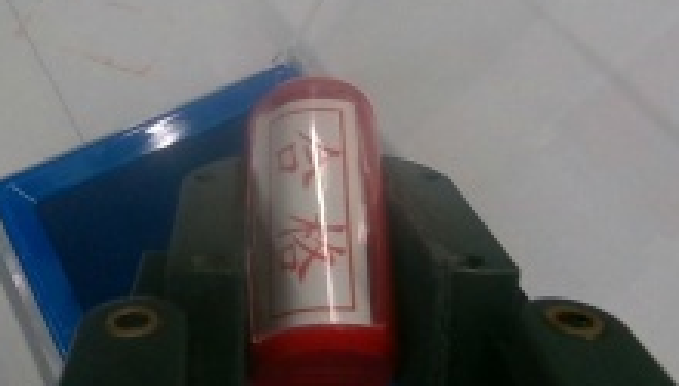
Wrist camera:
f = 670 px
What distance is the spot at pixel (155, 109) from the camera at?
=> 18.4 centimeters.
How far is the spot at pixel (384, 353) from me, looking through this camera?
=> 8.0 centimeters.
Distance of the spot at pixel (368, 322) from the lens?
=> 8.0 centimeters.
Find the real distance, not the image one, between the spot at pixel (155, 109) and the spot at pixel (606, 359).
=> 14.5 centimeters.
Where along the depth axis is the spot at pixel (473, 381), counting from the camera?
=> 7.6 centimeters.
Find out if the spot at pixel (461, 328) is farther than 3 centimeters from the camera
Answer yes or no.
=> Yes.
